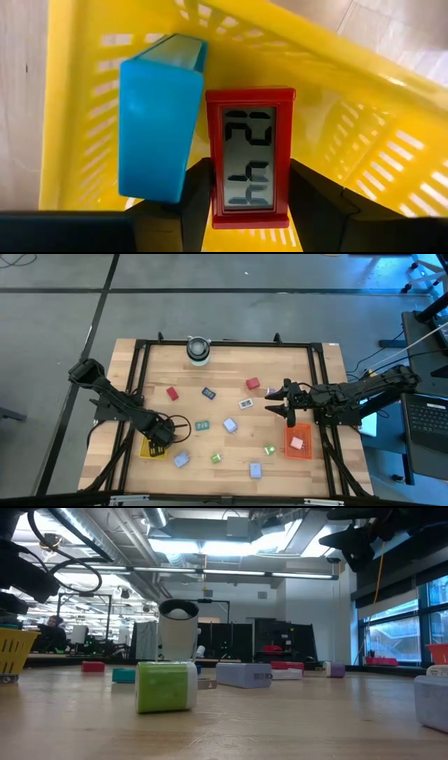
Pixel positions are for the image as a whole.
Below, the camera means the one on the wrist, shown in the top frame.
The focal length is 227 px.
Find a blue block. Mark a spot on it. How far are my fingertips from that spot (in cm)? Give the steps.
Where the fingertips would meet: pixel (247, 168), depth ≈ 11.0 cm
Blue block: pixel (155, 120), depth ≈ 5.5 cm
Ahead = object depth − fingertip depth = 5.5 − 11.0 = -5.5 cm
Right of the fingertips ≈ -2.7 cm
Down from the fingertips ≈ -2.1 cm
Total distance = √(ahead² + right² + down²) = √((-5.5)² + (-2.7)² + (-2.1)²) = 6.5 cm
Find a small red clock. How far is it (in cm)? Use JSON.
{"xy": [249, 151], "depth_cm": 9.3}
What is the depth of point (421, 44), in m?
0.114
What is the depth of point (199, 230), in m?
0.077
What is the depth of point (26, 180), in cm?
13.0
